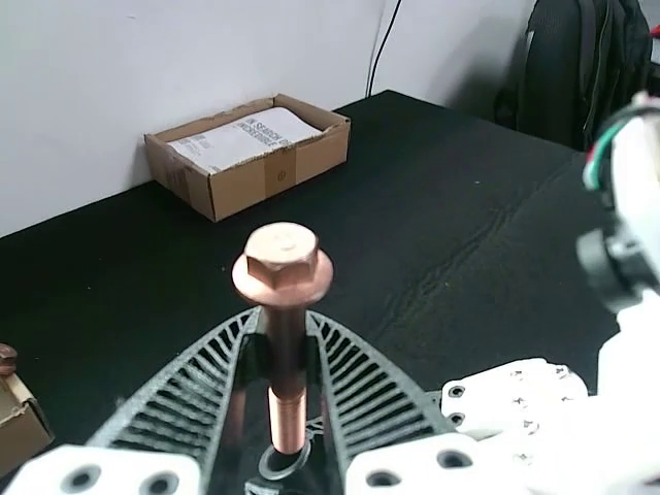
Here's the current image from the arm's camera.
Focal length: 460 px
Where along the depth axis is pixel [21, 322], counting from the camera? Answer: 12.7 in
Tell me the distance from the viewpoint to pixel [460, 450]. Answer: 2.9 in
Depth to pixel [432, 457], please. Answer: 2.9 in
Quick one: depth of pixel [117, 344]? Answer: 12.3 in
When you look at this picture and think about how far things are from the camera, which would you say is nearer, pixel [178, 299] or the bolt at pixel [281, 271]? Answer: the bolt at pixel [281, 271]
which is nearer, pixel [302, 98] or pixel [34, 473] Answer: pixel [34, 473]
